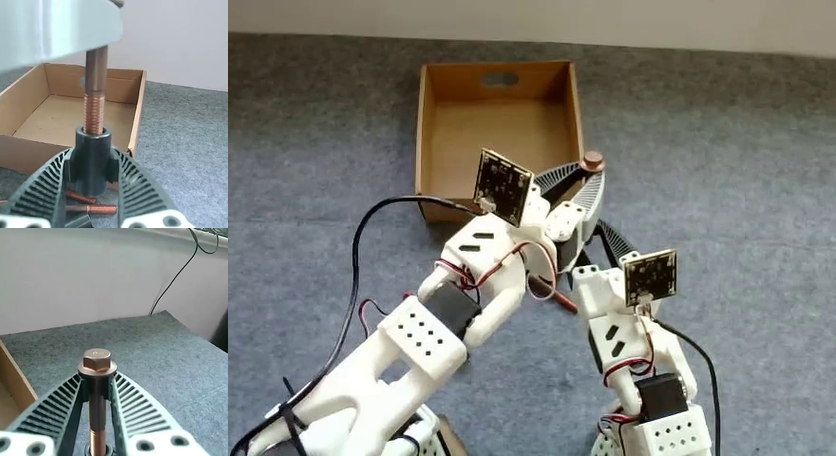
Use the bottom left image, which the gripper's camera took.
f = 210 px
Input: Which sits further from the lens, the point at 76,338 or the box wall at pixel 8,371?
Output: the point at 76,338
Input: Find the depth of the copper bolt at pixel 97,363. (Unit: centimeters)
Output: 11.4 cm
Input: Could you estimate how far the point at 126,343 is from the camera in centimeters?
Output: 51.9 cm
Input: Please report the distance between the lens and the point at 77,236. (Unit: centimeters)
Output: 40.4 cm
